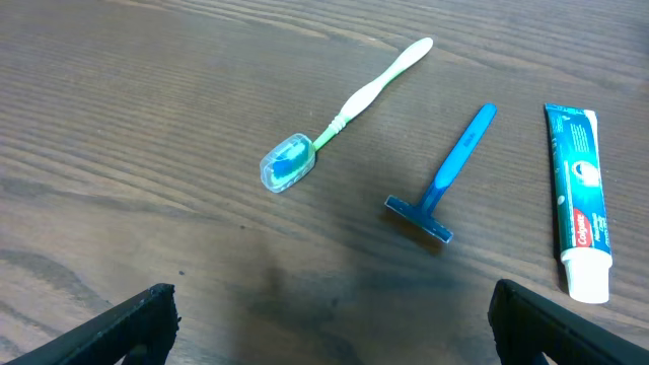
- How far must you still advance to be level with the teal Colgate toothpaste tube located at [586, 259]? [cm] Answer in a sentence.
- In the pointing direction, the distance still to close between the jaws and the teal Colgate toothpaste tube located at [586, 259] is 6.5 centimetres.
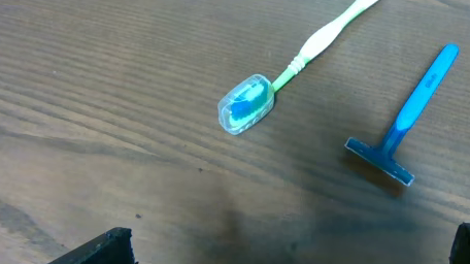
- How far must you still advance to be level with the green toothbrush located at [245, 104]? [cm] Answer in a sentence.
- In the pointing direction, the distance still to close between the jaws and the green toothbrush located at [245, 104] is 11.1 centimetres.
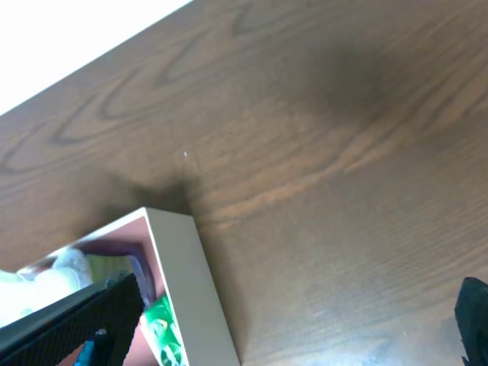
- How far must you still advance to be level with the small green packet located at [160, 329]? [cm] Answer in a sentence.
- In the pointing direction, the distance still to close between the jaws and the small green packet located at [160, 329] is 19.2 centimetres.
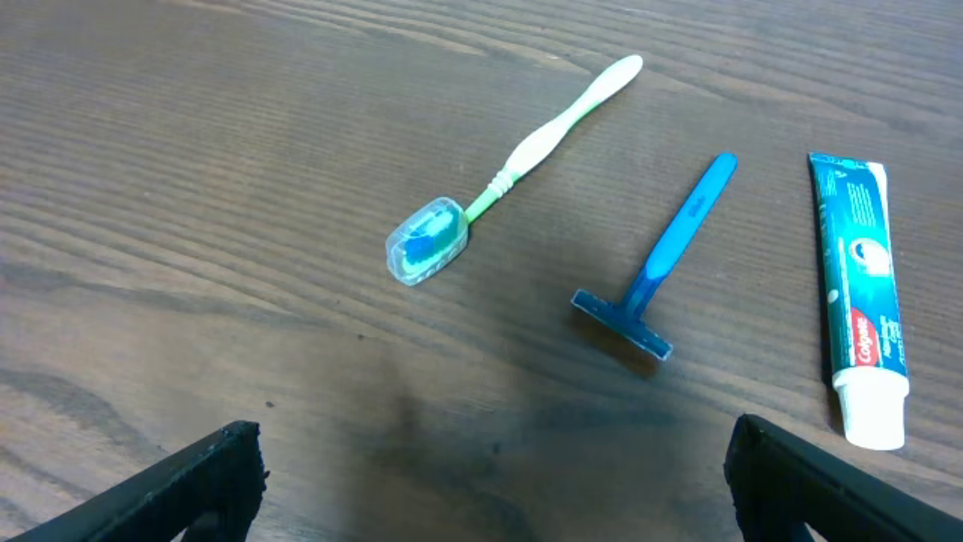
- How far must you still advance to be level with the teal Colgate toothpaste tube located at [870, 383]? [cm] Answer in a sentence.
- In the pointing direction, the distance still to close between the jaws and the teal Colgate toothpaste tube located at [870, 383] is 6.5 centimetres.
